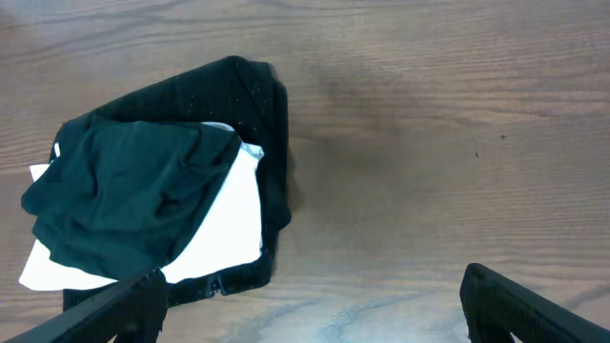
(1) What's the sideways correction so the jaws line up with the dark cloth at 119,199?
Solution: Probably 14.6cm to the left.
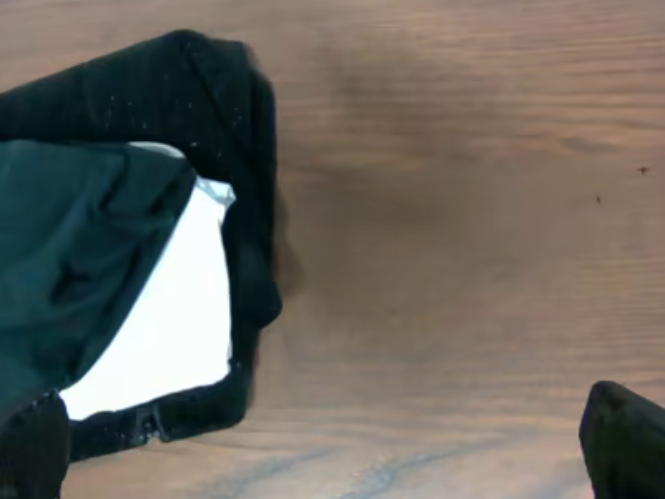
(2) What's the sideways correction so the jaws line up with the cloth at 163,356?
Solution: Probably 7.6cm to the left.
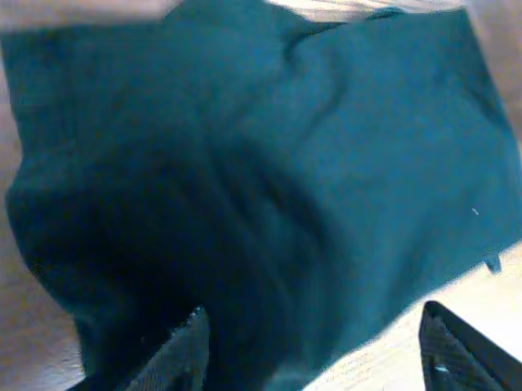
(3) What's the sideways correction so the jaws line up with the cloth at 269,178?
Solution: Probably 1.6cm to the left.
